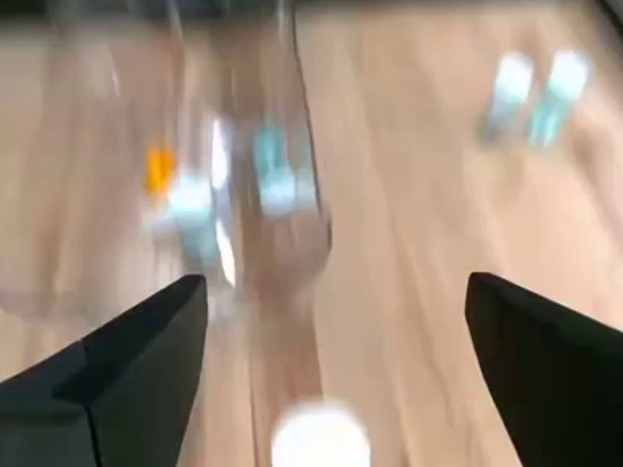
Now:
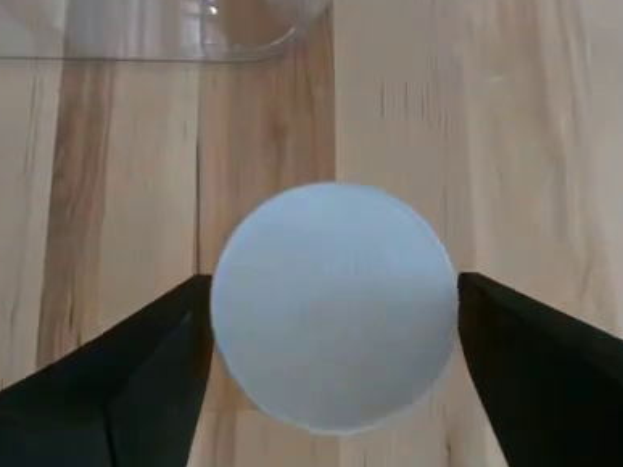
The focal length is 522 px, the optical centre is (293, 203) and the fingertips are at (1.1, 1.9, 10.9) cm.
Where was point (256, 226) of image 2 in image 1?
[287, 430]
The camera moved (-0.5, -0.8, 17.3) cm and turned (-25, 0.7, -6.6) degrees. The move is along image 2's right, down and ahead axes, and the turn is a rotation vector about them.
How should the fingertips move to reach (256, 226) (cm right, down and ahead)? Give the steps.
Same point in image 1: (287, 430)
Lens distortion: small, but there's too little parallax to triangulate reliably
Depth ≈ 9.7 cm
Right of the camera = (x − centre x) × depth ÷ focal length = (256 − 293) × 9.7 ÷ 522 = -0.7 cm
Down from the camera = (y − centre y) × depth ÷ focal length = (226 − 203) × 9.7 ÷ 522 = 0.4 cm
From the fingertips = (right, down, depth) − fingertips = (-0.7, 0.4, 9.7) − (1.1, 1.9, 10.9) = (-1.8, -1.5, -1.2) cm
Between the fingers? maybe
